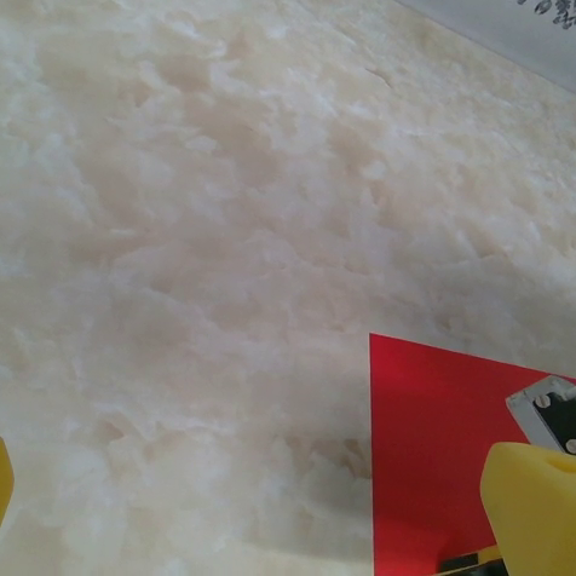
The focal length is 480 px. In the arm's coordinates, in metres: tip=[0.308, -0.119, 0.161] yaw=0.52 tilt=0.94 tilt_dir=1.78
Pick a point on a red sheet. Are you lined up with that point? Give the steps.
Red sheet: at (439, 455)
Going straight down, the gripper lands at: (123, 487)
Error right in the picture ≈ 0.184 m
Error up in the picture ≈ 0.020 m
Picture right, in the arm's axes = (cos(yaw), sin(yaw)) = (cos(0.52), sin(0.52)) = (0.868, 0.497)
Picture up, in the arm's axes = (-sin(yaw), cos(yaw)) = (-0.497, 0.868)
Move = error right × picture right + error up × picture up = 0.184 × (0.868, 0.497) + 0.020 × (-0.497, 0.868) = (0.150, 0.109) m
Goal = tip + move = (0.308, -0.119) + (0.150, 0.109) = (0.458, -0.010) m
Distance to move = √(0.150² + 0.109²) = 0.185 m
Lined up (within 0.02 m)? 0.185 ≥ 0.02, so no
